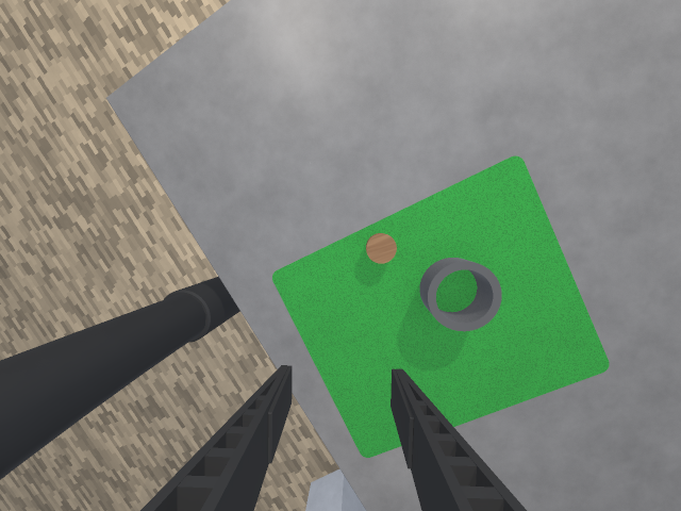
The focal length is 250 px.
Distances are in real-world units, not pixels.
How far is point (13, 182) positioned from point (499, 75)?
74.23 inches

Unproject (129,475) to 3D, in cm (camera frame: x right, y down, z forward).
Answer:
(-105.9, 110.2, 126.5)

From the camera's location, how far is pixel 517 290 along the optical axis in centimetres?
38.7

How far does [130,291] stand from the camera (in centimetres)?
115.6

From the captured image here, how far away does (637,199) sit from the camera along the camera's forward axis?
0.36m

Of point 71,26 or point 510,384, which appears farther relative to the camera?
point 71,26

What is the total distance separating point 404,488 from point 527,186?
0.54 metres

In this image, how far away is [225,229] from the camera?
415mm

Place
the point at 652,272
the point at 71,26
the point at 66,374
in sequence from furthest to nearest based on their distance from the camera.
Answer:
the point at 71,26, the point at 652,272, the point at 66,374

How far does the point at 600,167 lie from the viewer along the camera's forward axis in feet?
1.18

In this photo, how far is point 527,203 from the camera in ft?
1.22

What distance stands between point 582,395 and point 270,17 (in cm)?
75.2

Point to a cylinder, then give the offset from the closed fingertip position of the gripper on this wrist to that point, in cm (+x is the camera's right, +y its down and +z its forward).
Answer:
[381,248], offset (6.0, -7.1, 25.7)

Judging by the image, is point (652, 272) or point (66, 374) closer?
point (66, 374)

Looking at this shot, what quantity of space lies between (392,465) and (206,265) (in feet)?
3.31

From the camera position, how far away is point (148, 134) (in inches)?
16.08

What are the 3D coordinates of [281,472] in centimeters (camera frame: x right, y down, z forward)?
(-28.0, 102.5, 119.4)

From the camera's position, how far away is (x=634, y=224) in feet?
1.20
